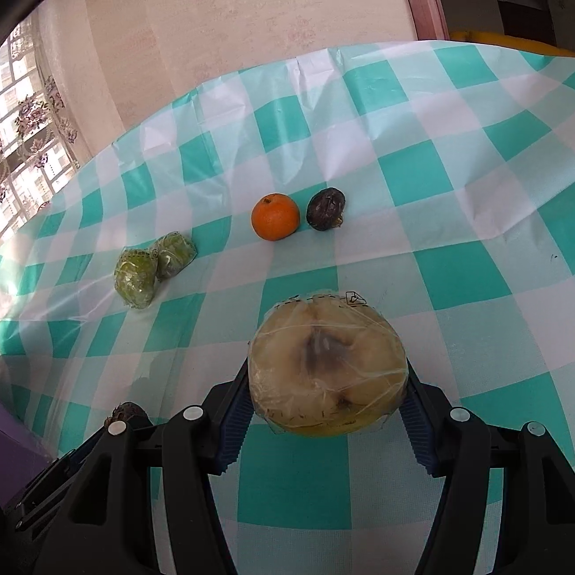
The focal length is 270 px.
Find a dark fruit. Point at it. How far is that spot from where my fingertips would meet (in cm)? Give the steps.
Where the fingertips would meet: at (329, 368), depth ~ 12.9 cm
Dark fruit: at (326, 208), depth ~ 21.8 cm
Forward = object depth - fingertip depth = 21.8 - 12.9 = 8.9 cm
Right of the fingertips ~ -0.2 cm
Down from the fingertips ~ -10.7 cm
Distance = sqrt(forward**2 + right**2 + down**2) = sqrt(8.9**2 + (-0.2)**2 + (-10.7)**2) = 13.9 cm
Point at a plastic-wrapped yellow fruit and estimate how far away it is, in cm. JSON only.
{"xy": [327, 366], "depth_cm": 9.5}
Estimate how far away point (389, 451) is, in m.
0.109
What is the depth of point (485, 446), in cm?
5.8
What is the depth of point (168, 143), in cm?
26.3
